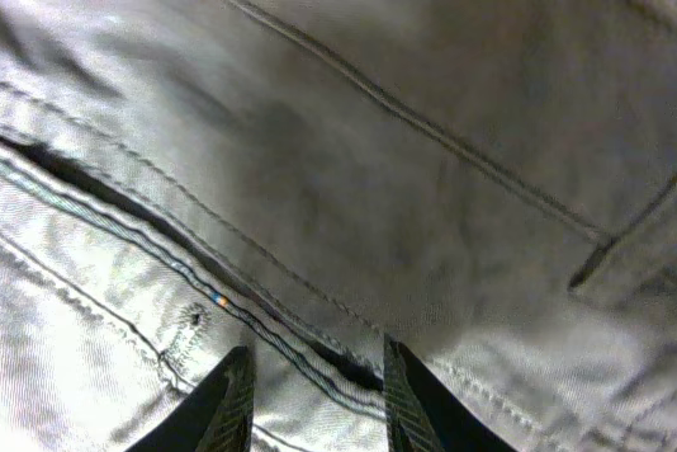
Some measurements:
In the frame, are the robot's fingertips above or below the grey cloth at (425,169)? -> Below.
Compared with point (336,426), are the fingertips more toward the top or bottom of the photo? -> Top.
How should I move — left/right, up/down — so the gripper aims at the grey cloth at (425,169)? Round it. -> Right by 3 cm; up by 4 cm.
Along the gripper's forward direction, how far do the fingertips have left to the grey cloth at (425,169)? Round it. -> Roughly 4 cm.
